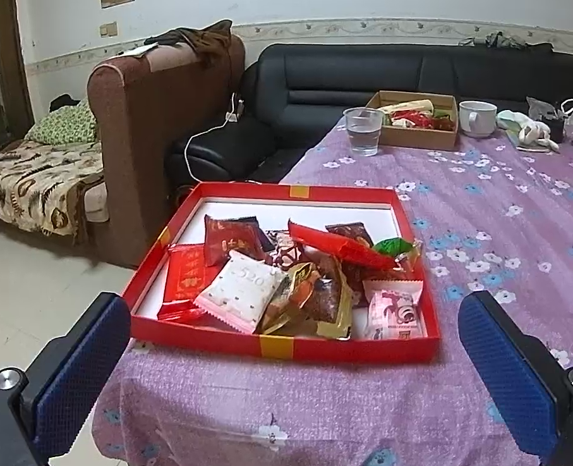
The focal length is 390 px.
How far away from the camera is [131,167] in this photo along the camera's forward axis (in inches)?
53.90

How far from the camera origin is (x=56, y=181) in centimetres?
163.8

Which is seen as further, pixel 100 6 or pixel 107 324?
pixel 100 6

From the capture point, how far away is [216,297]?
0.306 meters

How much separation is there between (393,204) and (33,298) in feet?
5.479

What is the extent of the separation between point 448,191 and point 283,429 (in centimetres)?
42.3

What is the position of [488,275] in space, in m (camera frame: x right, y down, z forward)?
(0.206, 0.050, 0.363)

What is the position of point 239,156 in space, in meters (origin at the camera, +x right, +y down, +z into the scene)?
(-0.189, -0.300, 1.515)

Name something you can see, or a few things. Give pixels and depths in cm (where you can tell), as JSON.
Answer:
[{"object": "white mug", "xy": [477, 117], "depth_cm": 69.5}, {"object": "red tray", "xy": [288, 345], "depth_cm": 27.5}, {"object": "pink packet", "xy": [395, 313], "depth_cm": 29.9}, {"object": "clear plastic cup", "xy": [364, 130]}, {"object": "brown cardboard box", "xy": [417, 127]}, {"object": "black sofa", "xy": [408, 76], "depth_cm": 158.0}]

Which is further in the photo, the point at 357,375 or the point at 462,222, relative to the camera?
the point at 462,222

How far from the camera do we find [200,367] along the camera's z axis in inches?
11.18

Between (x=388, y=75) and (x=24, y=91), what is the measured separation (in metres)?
2.900

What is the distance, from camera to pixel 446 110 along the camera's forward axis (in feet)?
2.888

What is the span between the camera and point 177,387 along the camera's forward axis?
0.272 metres

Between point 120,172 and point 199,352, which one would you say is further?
point 120,172

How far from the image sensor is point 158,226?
156.4 cm

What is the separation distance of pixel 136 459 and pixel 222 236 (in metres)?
0.248

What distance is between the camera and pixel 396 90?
161.8 centimetres
